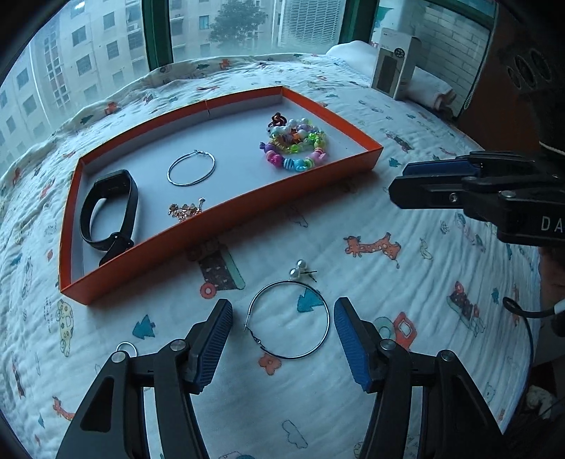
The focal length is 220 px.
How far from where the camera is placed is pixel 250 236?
15.3cm

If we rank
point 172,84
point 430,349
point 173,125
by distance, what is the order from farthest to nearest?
point 172,84
point 173,125
point 430,349

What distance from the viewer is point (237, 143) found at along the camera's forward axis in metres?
0.21

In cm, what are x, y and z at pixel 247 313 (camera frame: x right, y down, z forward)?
(-2.1, 4.0, 12.5)

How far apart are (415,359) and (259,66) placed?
0.57m

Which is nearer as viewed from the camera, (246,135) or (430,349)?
(430,349)

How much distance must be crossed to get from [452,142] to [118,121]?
0.62m

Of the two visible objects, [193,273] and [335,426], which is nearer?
[335,426]

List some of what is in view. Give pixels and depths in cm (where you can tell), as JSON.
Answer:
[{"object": "loose hoop earring", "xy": [288, 320]}, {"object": "quilted bed", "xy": [441, 282], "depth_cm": 14.1}, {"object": "orange tray", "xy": [218, 215], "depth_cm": 13.3}]

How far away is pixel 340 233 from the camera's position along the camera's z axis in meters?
0.16

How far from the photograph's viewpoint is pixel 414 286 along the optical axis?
0.455ft

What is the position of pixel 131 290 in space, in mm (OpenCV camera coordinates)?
(-107, 32, 124)

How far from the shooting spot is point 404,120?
0.30 meters

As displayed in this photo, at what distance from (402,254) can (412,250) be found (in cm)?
1.2

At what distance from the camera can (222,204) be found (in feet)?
0.41

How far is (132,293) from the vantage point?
123 mm

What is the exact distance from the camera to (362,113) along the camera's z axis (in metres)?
0.29

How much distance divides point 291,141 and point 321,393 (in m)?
0.22
